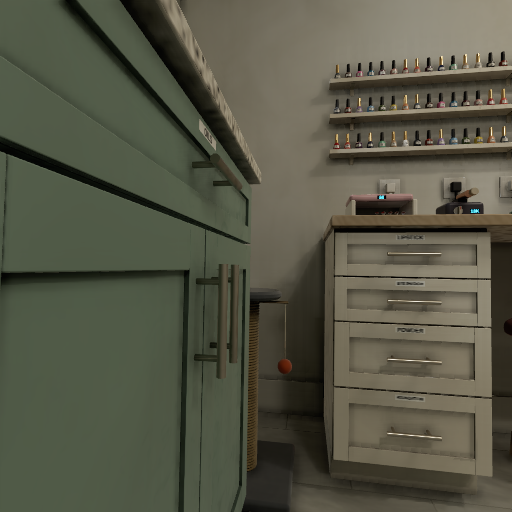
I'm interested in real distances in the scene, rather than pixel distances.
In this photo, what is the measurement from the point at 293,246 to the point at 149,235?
1.16m

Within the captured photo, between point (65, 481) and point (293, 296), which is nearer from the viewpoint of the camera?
point (65, 481)

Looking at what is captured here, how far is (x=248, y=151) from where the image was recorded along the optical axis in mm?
630

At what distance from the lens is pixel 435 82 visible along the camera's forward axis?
1.34 metres

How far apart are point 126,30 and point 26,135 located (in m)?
0.14

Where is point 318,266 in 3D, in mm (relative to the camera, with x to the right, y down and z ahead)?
(269, 45, 1394)

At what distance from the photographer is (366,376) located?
0.88m

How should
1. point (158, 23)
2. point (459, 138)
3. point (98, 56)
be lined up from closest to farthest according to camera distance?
point (98, 56) → point (158, 23) → point (459, 138)

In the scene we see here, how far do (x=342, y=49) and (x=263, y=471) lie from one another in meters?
1.64

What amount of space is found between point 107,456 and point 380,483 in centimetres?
99.0

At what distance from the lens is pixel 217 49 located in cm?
150.5

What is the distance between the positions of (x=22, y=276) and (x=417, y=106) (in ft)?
4.96

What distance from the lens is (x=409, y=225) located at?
0.85 metres

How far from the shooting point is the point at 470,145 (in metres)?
1.26

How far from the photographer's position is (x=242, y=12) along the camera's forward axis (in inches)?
58.75

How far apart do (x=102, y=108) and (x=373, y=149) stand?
128.2 cm

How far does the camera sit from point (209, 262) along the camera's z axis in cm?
45.5

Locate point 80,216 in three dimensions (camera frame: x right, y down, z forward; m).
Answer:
(-0.107, -0.024, 0.197)

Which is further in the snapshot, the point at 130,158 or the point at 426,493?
the point at 426,493

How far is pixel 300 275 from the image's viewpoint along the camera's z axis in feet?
4.61

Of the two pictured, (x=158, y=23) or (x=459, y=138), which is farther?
(x=459, y=138)

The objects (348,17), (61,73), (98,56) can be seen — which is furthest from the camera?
(348,17)

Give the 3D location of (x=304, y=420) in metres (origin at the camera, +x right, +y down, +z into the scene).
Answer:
(0.199, 0.674, 1.325)
